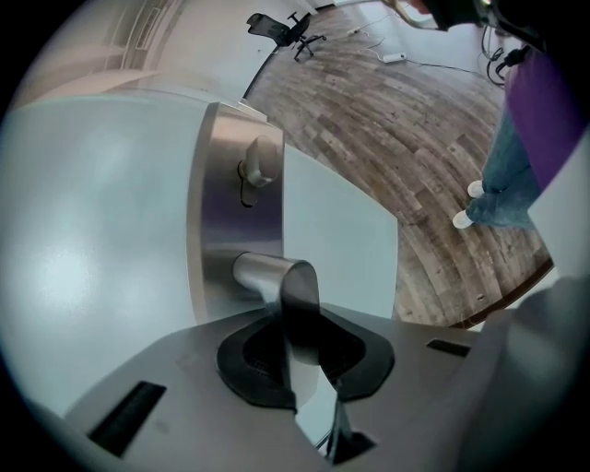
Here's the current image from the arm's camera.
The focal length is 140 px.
What depth does the camera see the point at 280,113 at?
1. 36.5 ft
2. 19.4 ft
3. 5.4 ft
4. 10.3 ft
3

Depth of the point at 297,147 from the viewer?
1. 4.7 ft
2. 7.2 ft
1

distance from camera to the point at 406,290?
1. 0.5 ft
2. 0.2 ft
3. 2.5 ft
4. 1.1 ft
3

The point at 295,140 and the point at 407,244: which of them is farther from the lens?
1. the point at 407,244
2. the point at 295,140
2

Tell me: the point at 407,313 or the point at 291,112, which is nearer the camera?
1. the point at 291,112
2. the point at 407,313
2

how far away is the point at 295,140 from the point at 280,113
1. 9.4 ft
2. 2.4 ft
3. 18.6 ft
4. 4.8 ft
2

